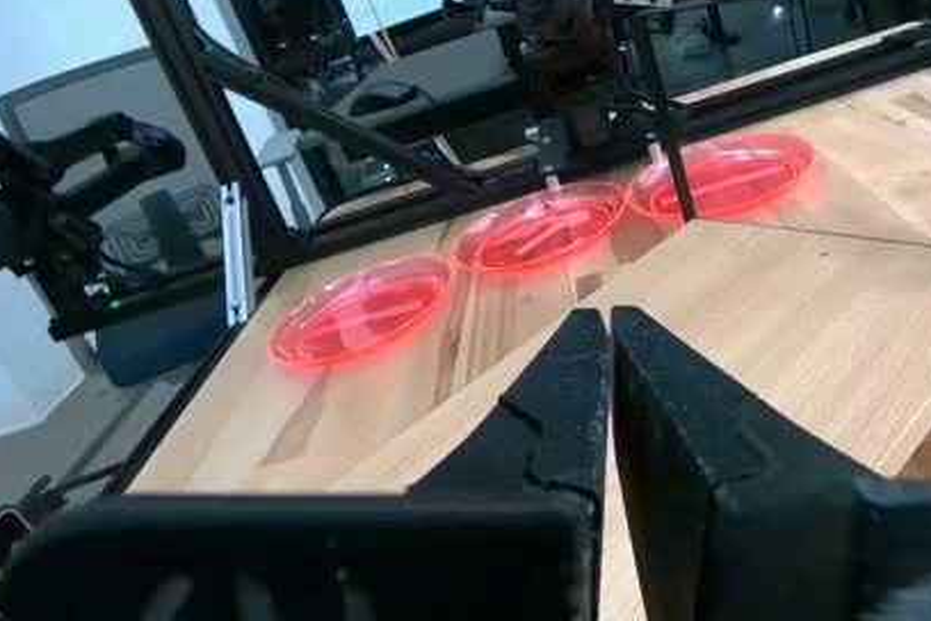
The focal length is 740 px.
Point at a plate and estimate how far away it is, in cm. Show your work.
Location: (368, 309)
Endpoints: (274, 357), (449, 269)
Span in pixels = sqrt((449 - 274)**2 + (357 - 269)**2) = 196 px
Real span ~ 16.0 cm
Distance from the camera = focal length * real span / span in pixels = 740 * 16.0 / 196 = 60.4 cm
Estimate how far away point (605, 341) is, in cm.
9.1
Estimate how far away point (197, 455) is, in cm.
49.9
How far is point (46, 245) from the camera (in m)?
0.78
